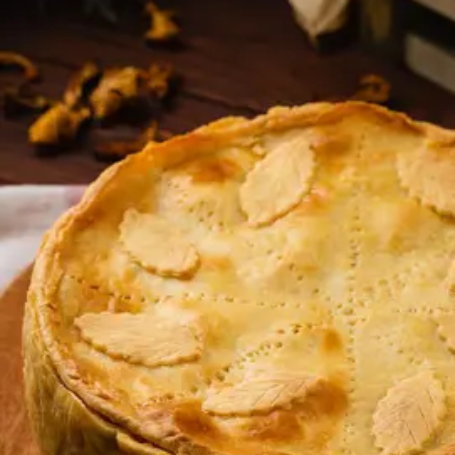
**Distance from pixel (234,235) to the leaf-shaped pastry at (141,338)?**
76 millimetres

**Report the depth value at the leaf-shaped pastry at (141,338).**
894 millimetres

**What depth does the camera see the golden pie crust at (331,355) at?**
896 millimetres

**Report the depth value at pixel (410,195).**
966 millimetres

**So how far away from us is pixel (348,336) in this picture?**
906 millimetres

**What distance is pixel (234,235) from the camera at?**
950 millimetres

